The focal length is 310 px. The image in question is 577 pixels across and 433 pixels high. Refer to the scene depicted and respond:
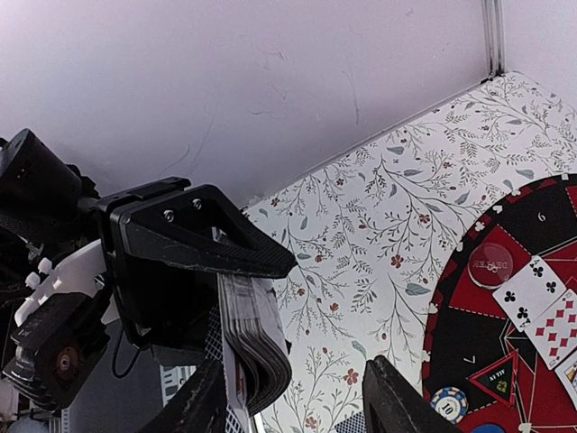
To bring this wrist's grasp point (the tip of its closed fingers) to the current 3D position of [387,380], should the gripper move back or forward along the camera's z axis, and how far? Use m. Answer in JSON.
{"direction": "back", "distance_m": 0.019}

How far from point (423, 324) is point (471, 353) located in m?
0.071

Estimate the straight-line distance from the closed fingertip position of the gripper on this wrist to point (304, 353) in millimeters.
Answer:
313

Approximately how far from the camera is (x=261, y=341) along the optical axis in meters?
0.112

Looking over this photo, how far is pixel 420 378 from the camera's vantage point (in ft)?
0.976

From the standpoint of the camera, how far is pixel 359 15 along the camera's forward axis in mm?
428

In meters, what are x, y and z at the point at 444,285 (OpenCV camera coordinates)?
(0.193, 0.088, 0.346)

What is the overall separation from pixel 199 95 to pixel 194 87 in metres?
0.018

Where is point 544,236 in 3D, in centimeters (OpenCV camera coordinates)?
(33.6, 2.8, 30.7)

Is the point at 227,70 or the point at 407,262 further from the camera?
the point at 227,70

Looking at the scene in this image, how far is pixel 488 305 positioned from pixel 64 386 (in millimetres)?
397

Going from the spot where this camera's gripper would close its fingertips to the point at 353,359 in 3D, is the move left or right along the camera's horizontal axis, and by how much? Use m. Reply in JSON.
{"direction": "right", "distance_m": 0.078}

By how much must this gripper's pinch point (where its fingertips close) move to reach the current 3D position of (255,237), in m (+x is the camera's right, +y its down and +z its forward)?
(-0.018, -0.041, 0.055)

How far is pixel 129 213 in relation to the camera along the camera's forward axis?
130 mm

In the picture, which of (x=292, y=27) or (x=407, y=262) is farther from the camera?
(x=292, y=27)

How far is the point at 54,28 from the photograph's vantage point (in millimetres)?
311

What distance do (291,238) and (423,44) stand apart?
1.440 feet

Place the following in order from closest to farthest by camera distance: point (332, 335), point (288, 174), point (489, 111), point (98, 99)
point (332, 335)
point (98, 99)
point (489, 111)
point (288, 174)

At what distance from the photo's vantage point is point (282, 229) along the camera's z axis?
0.515 metres

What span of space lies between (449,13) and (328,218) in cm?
45.9

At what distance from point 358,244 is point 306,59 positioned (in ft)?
1.021

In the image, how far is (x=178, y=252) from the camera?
0.427ft

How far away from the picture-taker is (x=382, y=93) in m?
0.545

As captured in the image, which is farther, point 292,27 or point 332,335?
point 292,27

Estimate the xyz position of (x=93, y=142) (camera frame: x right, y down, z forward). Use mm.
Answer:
(-352, -129, 464)

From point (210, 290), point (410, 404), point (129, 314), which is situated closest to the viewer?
point (410, 404)

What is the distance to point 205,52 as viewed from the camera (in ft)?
1.383
